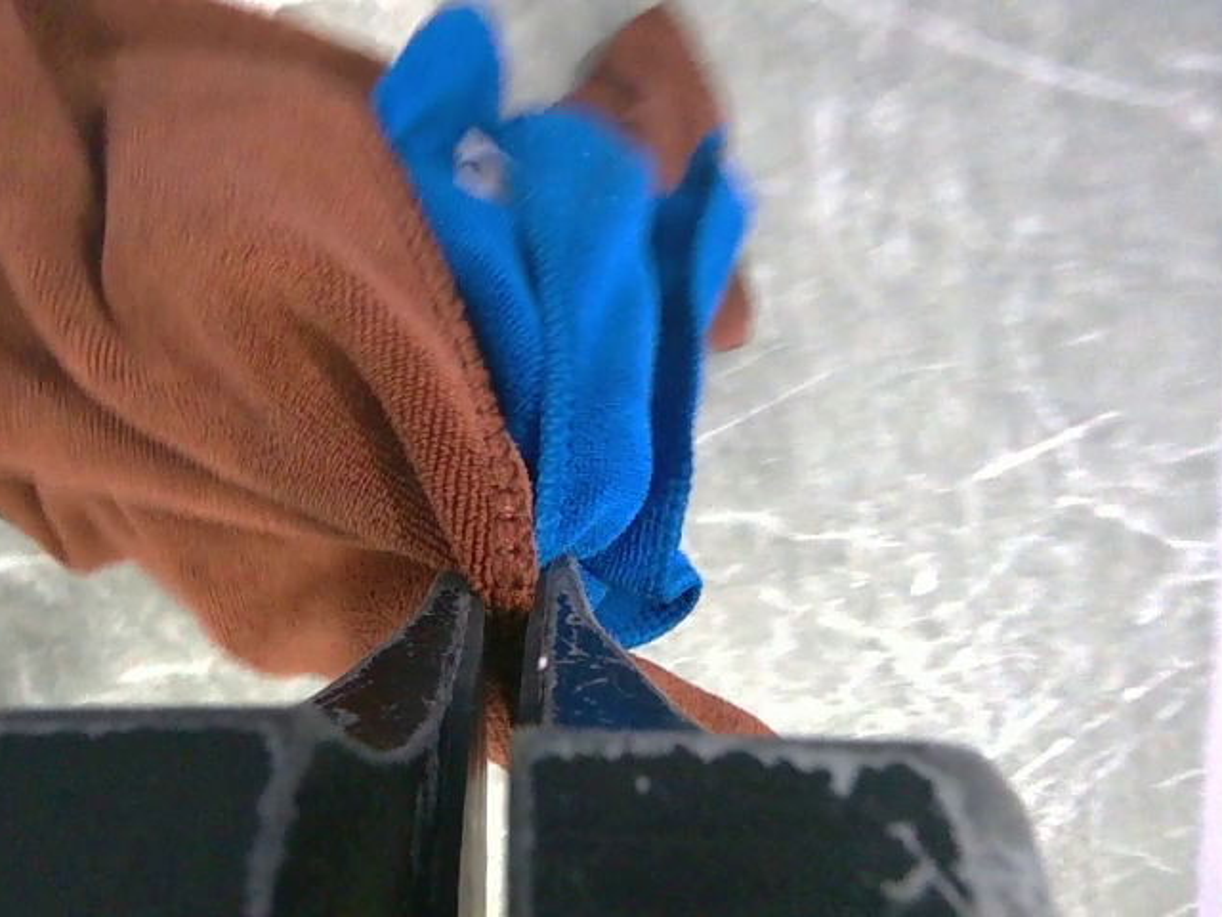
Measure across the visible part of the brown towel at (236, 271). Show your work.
Real span ~ 17.0 cm
Edge pixels: (93, 569), (345, 48)
Span in the image = sqrt((345 - 93)**2 + (569 - 48)**2) = 579 px
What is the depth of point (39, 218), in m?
0.18
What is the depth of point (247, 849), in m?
0.03
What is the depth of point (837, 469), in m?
0.39
